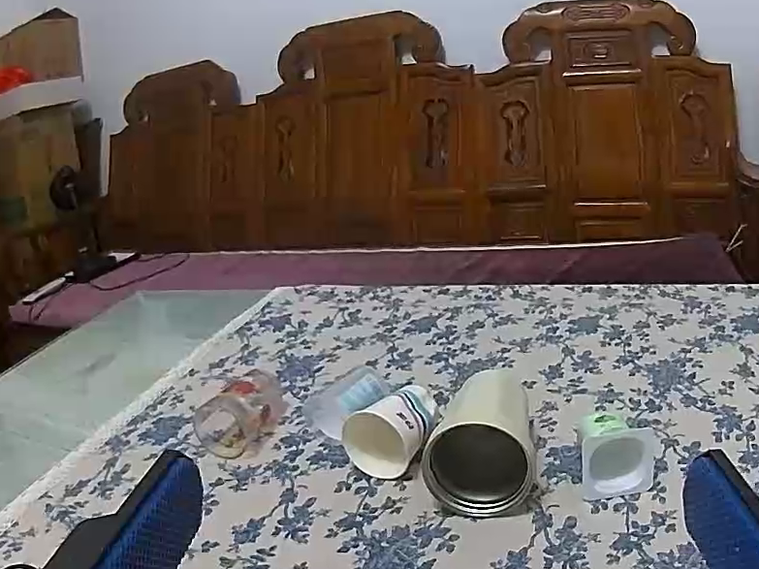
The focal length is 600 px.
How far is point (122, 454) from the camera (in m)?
0.596
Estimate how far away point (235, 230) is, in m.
1.860
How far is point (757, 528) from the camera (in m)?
0.084
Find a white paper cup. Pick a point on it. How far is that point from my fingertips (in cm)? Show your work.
Where the fingertips would meet: at (447, 456), depth ≈ 12.9 cm
White paper cup: at (384, 436), depth ≈ 53.0 cm
Forward = object depth - fingertip depth = 53.0 - 12.9 = 40.1 cm
Right of the fingertips ≈ -5.4 cm
Down from the fingertips ≈ 9.5 cm
Distance = sqrt(forward^2 + right^2 + down^2) = sqrt(40.1^2 + (-5.4)^2 + 9.5^2) = 41.6 cm
